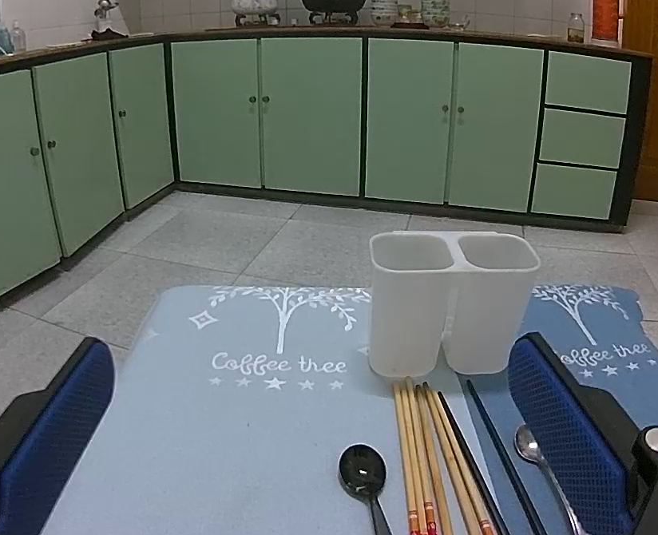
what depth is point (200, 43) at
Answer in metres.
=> 1.994 metres
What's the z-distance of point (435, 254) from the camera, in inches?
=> 17.9 inches
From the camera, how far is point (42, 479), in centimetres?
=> 7.5 centimetres
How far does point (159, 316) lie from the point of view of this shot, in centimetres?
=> 53.8 centimetres
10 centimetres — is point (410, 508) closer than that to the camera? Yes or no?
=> no
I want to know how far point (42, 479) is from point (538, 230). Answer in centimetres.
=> 212.9 centimetres
